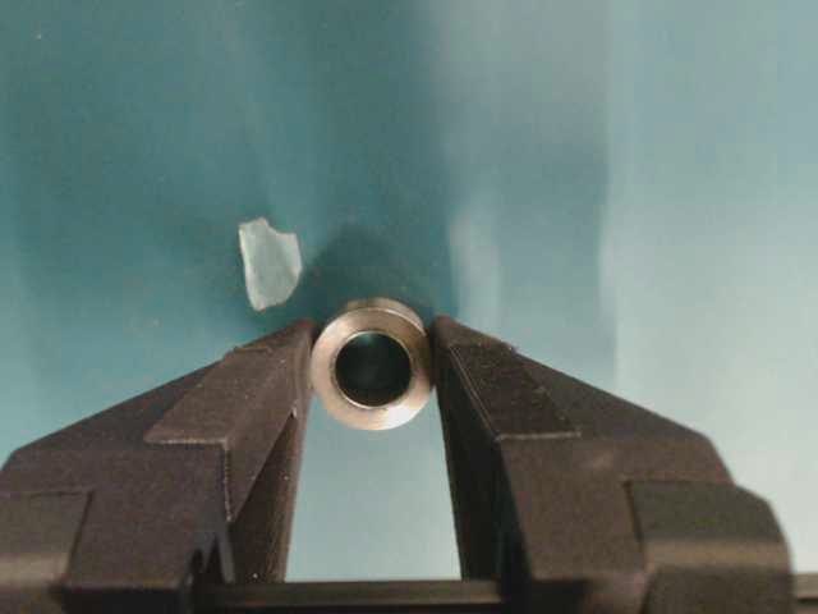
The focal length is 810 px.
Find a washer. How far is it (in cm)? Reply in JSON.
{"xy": [372, 365], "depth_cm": 17.6}
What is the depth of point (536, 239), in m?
0.167
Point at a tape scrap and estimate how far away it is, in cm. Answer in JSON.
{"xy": [270, 262], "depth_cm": 16.7}
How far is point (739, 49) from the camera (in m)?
0.160
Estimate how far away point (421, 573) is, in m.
0.184
